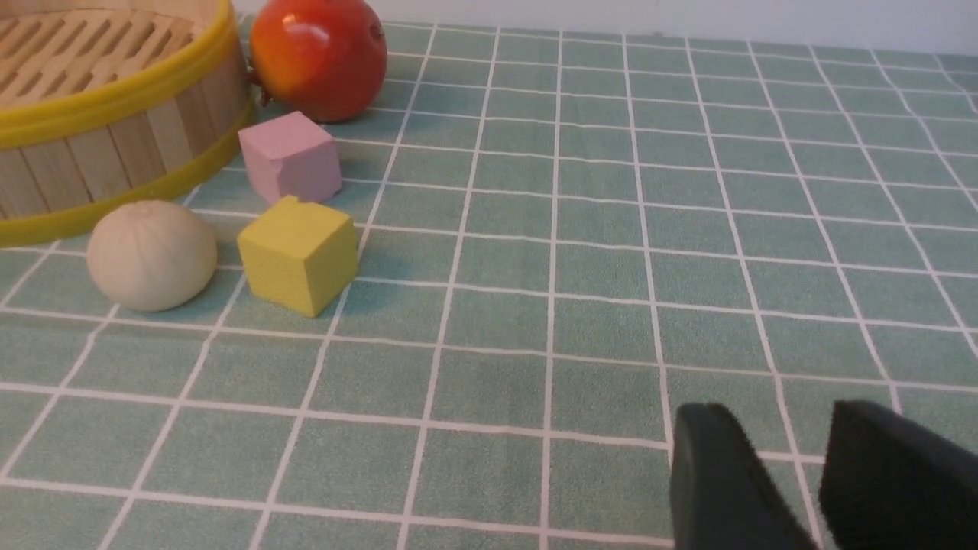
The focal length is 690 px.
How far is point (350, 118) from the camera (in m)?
0.432
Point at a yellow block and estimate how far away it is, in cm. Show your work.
Pixel: (296, 243)
Endpoints: (241, 232), (354, 275)
Size in the image = sqrt((354 - 241)^2 + (275 - 232)^2) = 121 px
Actual size ≈ 5.3 cm
Depth = focal length * actual size / size in the image = 690 * 5.3 / 121 = 30.2 cm
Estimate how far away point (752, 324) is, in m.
0.320
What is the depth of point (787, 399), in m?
0.289
